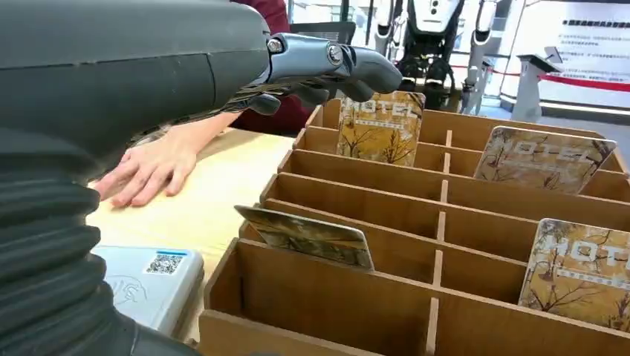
Taking depth into account, the spot at pixel column 190, row 333 and the spot at pixel column 141, row 185 are 238 mm apart.
From the viewpoint of this photo, the spot at pixel column 156, row 173 is 395 mm away.
Between the spot at pixel column 315, row 207 and the spot at pixel column 426, row 18, the one more in the foreground is the spot at pixel column 315, row 207.
Between the spot at pixel column 190, row 333 and the spot at pixel column 163, row 178, the greater distance from the camera belongs to the spot at pixel column 163, row 178.
Measured point to point, the spot at pixel column 156, row 173 and the spot at pixel column 406, row 102 are 324 mm apart.
